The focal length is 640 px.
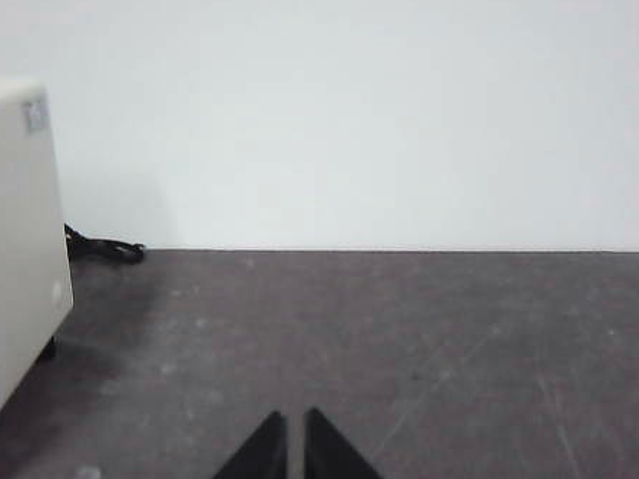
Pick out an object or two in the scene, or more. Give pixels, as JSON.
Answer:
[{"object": "black power cord", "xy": [102, 250]}]

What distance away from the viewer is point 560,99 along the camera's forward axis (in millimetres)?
708

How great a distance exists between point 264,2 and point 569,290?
1.383 ft

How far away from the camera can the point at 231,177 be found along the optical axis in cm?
71.7

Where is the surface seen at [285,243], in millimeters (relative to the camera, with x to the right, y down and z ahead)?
(-39, 4, 746)

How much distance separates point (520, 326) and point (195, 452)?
1.060 feet

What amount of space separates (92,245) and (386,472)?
0.440 m

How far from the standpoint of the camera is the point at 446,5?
2.202 feet

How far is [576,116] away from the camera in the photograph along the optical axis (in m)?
0.715

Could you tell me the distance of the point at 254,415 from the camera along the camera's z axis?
0.428 m

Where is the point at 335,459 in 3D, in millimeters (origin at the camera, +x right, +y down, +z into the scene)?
(3, 34, 98)

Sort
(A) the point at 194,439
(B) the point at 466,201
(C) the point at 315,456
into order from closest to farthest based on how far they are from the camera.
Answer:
(C) the point at 315,456 < (A) the point at 194,439 < (B) the point at 466,201

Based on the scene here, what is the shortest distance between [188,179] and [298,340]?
0.879 feet

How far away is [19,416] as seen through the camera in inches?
16.30

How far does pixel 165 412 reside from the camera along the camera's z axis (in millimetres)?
427

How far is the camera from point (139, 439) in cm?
39.7

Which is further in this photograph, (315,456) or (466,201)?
(466,201)

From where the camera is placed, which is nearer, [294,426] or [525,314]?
[294,426]
